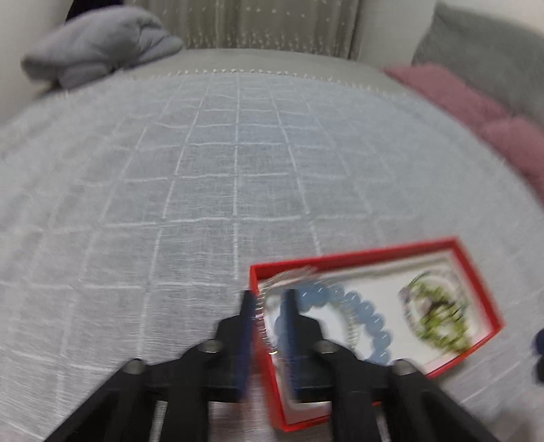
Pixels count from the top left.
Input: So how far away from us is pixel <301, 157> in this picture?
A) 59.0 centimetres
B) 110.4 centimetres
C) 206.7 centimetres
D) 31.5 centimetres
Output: D
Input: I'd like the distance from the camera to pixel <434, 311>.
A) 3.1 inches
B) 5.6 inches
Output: B
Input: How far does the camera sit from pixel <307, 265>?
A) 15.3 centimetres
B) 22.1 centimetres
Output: A
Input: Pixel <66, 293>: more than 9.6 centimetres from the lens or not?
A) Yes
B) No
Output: A
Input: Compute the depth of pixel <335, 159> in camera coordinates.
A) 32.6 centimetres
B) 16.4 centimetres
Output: A
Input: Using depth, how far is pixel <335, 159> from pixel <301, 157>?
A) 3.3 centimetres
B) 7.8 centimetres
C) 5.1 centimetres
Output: C
